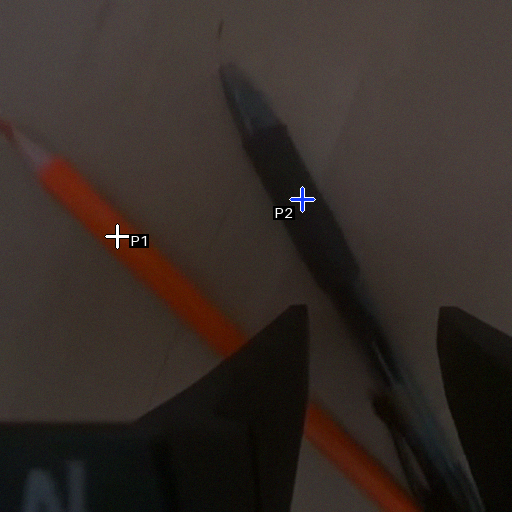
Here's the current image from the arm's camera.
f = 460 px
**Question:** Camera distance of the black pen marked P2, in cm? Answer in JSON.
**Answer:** {"estimate_cm": 11.0}

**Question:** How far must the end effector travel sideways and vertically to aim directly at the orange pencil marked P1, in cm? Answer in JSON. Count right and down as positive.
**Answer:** {"right_cm": -5.6, "down_cm": -2.3}

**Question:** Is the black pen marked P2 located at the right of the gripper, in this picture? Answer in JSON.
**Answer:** {"estimate": false}

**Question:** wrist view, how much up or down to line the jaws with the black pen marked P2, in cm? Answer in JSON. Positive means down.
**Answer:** {"down_cm": -2.9}

